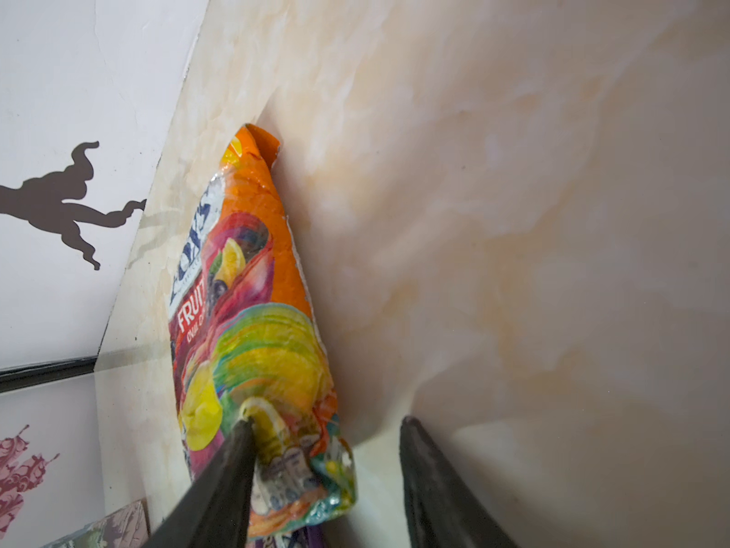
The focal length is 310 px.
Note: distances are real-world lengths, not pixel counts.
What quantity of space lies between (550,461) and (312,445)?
0.190ft

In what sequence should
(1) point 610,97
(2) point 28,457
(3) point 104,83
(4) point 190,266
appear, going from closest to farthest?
(1) point 610,97 < (4) point 190,266 < (3) point 104,83 < (2) point 28,457

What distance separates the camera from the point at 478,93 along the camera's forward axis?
8.3cm

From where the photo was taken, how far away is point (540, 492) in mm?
80

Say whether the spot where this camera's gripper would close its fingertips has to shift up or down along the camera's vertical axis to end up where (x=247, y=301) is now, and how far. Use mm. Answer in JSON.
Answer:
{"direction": "up", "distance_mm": 37}

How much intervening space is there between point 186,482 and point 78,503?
70.6cm

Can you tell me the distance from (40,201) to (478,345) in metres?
0.479

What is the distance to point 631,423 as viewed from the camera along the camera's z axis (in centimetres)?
6.9

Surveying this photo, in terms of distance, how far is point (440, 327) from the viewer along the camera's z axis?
0.306ft

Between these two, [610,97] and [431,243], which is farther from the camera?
[431,243]

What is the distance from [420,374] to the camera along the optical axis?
98 millimetres

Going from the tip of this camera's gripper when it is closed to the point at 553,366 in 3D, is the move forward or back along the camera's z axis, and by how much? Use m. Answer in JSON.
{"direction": "back", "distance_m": 0.019}

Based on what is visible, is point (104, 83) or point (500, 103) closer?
point (500, 103)

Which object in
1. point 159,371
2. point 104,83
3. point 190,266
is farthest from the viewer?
point 159,371

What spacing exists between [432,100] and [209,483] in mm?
109

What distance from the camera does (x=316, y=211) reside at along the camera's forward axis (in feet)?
0.413

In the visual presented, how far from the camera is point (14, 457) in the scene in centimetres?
59.0

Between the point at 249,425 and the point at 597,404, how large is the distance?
0.279 ft

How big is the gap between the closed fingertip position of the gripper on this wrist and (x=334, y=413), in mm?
7

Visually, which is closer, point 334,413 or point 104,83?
point 334,413

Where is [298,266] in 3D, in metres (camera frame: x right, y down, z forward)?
(-0.026, -0.003, 0.116)

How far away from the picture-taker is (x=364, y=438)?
11.5 cm

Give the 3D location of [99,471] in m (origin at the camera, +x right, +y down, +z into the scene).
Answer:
(-0.636, 0.444, 0.676)

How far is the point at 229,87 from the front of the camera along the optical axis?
173 millimetres

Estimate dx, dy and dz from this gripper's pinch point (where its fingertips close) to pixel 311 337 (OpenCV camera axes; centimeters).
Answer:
(-0.5, -2.7, 0.7)

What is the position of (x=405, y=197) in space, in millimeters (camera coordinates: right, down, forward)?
(12, -23, 98)

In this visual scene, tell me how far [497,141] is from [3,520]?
3.387ft
